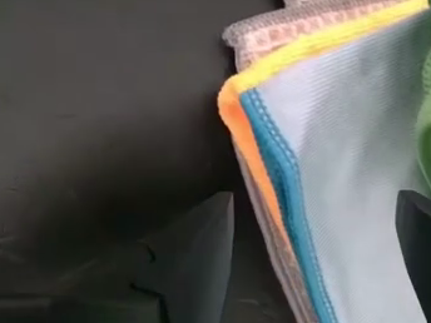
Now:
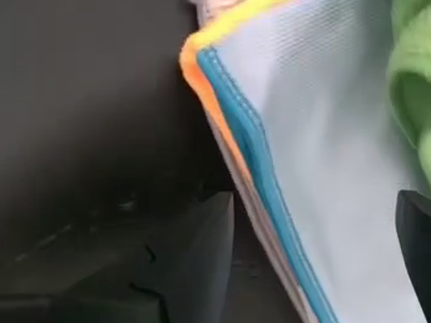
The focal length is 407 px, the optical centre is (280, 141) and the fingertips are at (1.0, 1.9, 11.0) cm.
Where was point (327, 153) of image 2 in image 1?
[354, 197]
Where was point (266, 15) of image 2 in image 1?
[303, 62]
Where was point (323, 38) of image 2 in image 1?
[356, 87]
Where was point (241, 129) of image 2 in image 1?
[277, 168]
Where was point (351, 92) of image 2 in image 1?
[379, 140]
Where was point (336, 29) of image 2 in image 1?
[367, 80]
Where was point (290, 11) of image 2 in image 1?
[325, 60]
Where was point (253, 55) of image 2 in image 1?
[291, 99]
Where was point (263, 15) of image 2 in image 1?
[300, 62]
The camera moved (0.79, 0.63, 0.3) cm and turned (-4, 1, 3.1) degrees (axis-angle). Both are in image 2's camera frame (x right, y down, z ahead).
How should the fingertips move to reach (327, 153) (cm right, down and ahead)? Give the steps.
Same point in image 1: (354, 197)
Lens distortion: small
Without the rotation = (354, 197) rotated by (4, -1, -3.1) degrees = (348, 164)
Shift in x = 348 − 327 = 21 px
Pixels from centre = 348 − 280 = 68 px
Depth = (focal length × move right − pixels from centre × move ahead) / shift = (407 × 0.79 − 68 × 0.3) / 21 = (321.53 − 20.4) / 21 = 301.13 / 21 = 14.3 cm
Right of the camera = (x − centre x) × depth / focal length = (327 − 280) × 14.3 / 407 = 1.7 cm
Down from the camera = (y − centre y) × depth / focal length = (153 − 141) × 14.3 / 407 = 0.4 cm
Offset = (right, down, depth) − fingertips = (1.7, 0.4, 14.3) − (1.0, 1.9, 11.0) = (0.7, -1.5, 3.3) cm
Would the fingertips close on that exact spot? no
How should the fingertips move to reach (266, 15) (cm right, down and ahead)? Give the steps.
Same point in image 1: (303, 62)
Lens distortion: small
Without the rotation = (303, 62) rotated by (4, -1, -3.1) degrees = (291, 31)
Shift in x = 291 − 266 = 25 px
Pixels from centre = 291 − 280 = 11 px
Depth = (focal length × move right − pixels from centre × move ahead) / shift = (407 × 0.79 − 11 × 0.3) / 25 = (321.53 − 3.3) / 25 = 318.23 / 25 = 12.7 cm
Right of the camera = (x − centre x) × depth / focal length = (266 − 280) × 12.7 / 407 = -0.4 cm
Down from the camera = (y − centre y) × depth / focal length = (15 − 141) × 12.7 / 407 = -3.9 cm
Offset = (right, down, depth) − fingertips = (-0.4, -3.9, 12.7) − (1.0, 1.9, 11.0) = (-1.4, -5.8, 1.7) cm
Would the fingertips close on that exact spot? no
